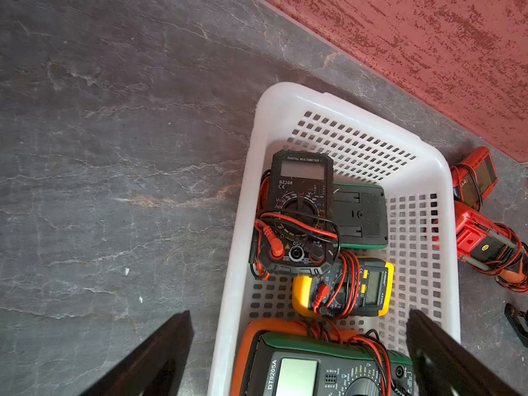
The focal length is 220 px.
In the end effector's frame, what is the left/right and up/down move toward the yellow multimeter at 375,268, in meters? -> Right by 0.100 m / down by 0.118 m.
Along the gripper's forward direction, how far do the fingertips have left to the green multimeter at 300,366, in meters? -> 0.046 m.
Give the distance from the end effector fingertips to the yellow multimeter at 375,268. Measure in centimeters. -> 21.8 cm.
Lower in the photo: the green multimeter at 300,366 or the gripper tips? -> The green multimeter at 300,366.
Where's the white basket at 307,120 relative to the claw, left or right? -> Right.
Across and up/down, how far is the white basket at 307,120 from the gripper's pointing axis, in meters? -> Right by 0.010 m / up by 0.050 m.
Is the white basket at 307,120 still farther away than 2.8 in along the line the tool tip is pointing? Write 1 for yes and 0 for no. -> 1
